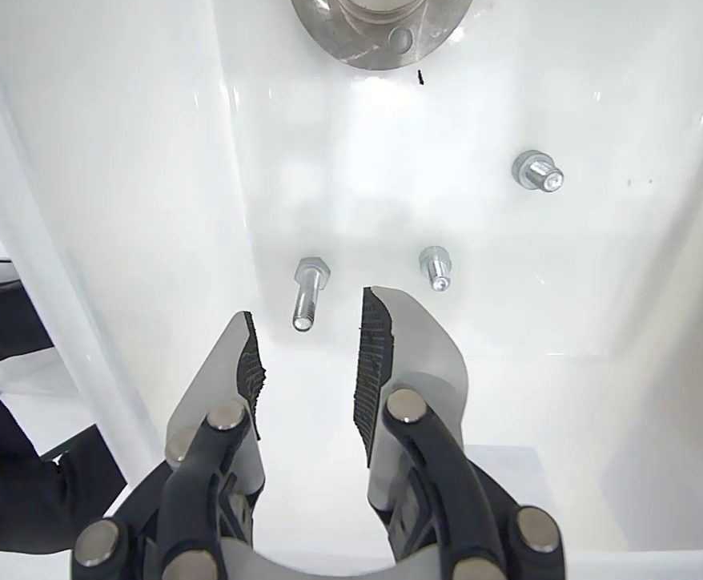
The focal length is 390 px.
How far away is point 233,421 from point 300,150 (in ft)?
0.335

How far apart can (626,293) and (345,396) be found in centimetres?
14.6

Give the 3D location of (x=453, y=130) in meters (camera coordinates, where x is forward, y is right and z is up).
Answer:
(0.139, 0.034, 0.056)

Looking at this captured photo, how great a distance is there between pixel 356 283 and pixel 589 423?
0.157 metres

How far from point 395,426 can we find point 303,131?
109mm

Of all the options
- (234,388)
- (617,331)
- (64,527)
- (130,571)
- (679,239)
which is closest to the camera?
(130,571)

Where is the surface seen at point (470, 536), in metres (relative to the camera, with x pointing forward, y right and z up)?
(0.061, 0.020, -0.041)

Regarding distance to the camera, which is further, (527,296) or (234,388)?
(527,296)

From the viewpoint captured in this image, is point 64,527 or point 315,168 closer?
point 315,168

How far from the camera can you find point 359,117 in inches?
5.43

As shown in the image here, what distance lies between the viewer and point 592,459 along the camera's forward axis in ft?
0.736

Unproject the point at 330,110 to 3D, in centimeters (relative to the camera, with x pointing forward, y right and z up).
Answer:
(13.7, -0.9, 6.2)

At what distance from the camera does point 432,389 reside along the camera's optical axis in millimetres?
95

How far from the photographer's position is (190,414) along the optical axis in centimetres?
8.8

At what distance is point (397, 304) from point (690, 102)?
0.409 ft

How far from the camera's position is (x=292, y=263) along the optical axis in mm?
170

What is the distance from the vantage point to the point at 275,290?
0.177 meters

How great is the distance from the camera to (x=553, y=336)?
18.2 centimetres

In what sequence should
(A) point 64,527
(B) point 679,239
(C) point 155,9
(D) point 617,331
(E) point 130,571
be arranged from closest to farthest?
(E) point 130,571 → (C) point 155,9 → (B) point 679,239 → (D) point 617,331 → (A) point 64,527

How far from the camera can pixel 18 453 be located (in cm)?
72.5

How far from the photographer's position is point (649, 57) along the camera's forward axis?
0.124 m

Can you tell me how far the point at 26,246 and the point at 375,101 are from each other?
110 mm

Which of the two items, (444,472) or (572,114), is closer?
(444,472)
